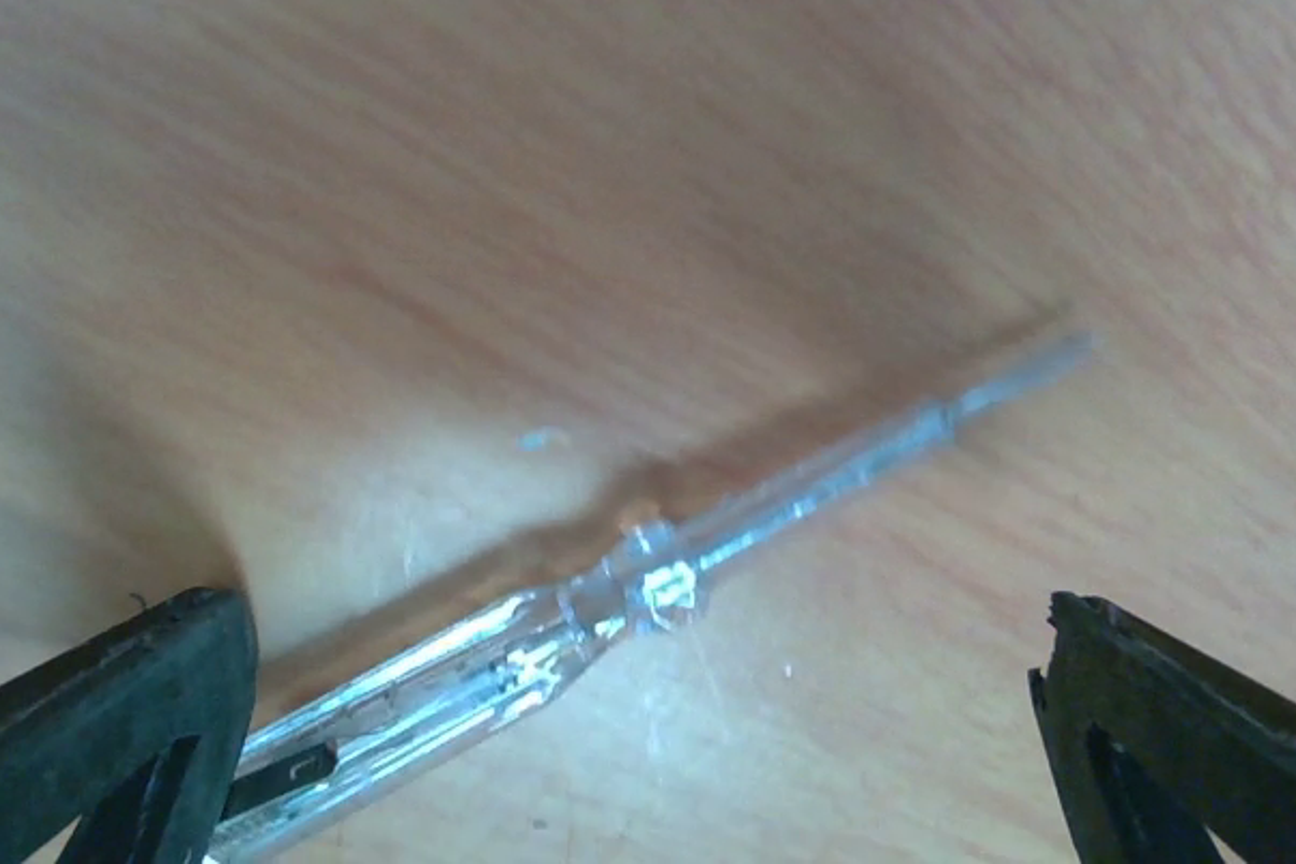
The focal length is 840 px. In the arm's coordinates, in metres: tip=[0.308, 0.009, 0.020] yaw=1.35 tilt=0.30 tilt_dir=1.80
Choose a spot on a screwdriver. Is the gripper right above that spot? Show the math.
Screwdriver: pixel (499, 665)
Going straight down, the gripper lands at: (618, 579)
Error right in the image ≈ -0.015 m
Error up in the image ≈ -0.011 m
Image right, in the arm's axes = (cos(yaw), sin(yaw)) = (cos(1.35), sin(1.35)) = (0.219, 0.976)
Image up, in the arm's axes = (-sin(yaw), cos(yaw)) = (-0.976, 0.219)
Move = error right × image right + error up × image up = -0.015 × (0.219, 0.976) + (-0.011) × (-0.976, 0.219) = (0.007, -0.017) m
Goal = tip + move = (0.308, 0.009) + (0.007, -0.017) = (0.315, -0.008) m
Length of the move = √(0.007² + (-0.017)²) = 0.018 m
Lined up (within 0.02 m)? 0.018 < 0.02, so yes
